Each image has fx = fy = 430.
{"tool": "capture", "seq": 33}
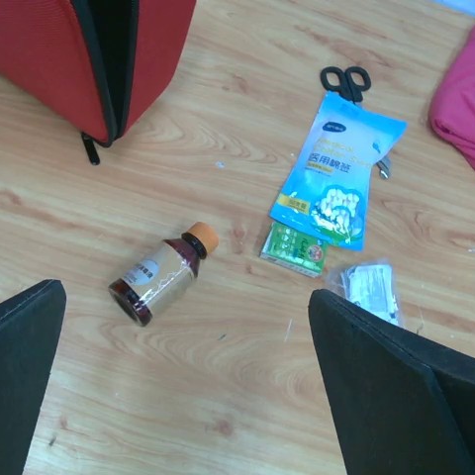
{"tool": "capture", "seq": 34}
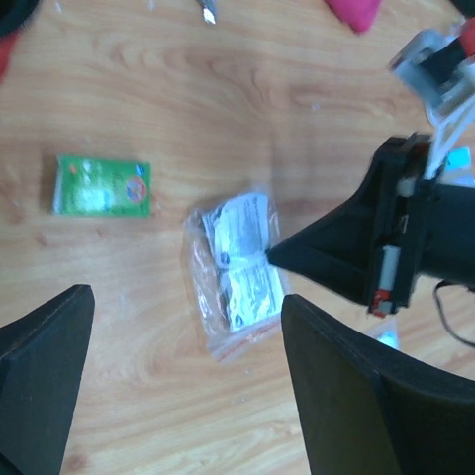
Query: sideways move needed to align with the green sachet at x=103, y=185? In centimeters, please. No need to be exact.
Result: 5cm to the left
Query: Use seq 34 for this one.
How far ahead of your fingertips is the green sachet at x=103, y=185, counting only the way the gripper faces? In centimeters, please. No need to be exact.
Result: 10cm
